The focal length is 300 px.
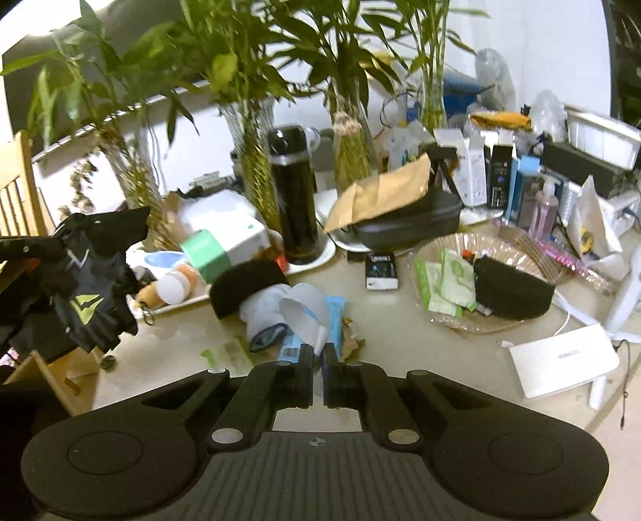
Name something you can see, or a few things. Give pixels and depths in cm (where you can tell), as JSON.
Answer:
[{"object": "black case", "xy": [409, 221], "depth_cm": 46.2}, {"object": "black soft roll", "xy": [248, 285], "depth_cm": 41.2}, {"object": "wooden chair", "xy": [20, 188]}, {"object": "blue packet", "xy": [335, 317]}, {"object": "white-and-blue sock", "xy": [261, 321], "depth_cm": 36.7}, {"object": "glass dish", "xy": [461, 326]}]

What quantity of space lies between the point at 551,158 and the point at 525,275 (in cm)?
39.1

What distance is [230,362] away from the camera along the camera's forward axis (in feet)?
1.115

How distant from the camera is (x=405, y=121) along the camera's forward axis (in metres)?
1.023

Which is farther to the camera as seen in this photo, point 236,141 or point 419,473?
point 236,141

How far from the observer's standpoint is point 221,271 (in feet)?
1.480

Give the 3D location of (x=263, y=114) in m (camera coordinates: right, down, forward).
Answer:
(-0.095, -0.290, 0.471)

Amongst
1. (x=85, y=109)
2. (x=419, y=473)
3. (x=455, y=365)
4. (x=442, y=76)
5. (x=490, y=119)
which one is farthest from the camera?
(x=490, y=119)

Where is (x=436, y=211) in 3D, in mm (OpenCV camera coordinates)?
(199, -111, 465)

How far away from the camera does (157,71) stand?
0.379 meters

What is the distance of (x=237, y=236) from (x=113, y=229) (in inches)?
9.38

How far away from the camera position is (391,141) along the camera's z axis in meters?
0.693

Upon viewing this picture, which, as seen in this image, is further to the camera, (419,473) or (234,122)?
(234,122)

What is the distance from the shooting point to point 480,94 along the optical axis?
0.897 meters

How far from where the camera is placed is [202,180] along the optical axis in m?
0.900

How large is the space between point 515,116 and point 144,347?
1000 mm

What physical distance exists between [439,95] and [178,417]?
2.531 ft

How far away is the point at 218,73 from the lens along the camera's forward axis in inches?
13.52
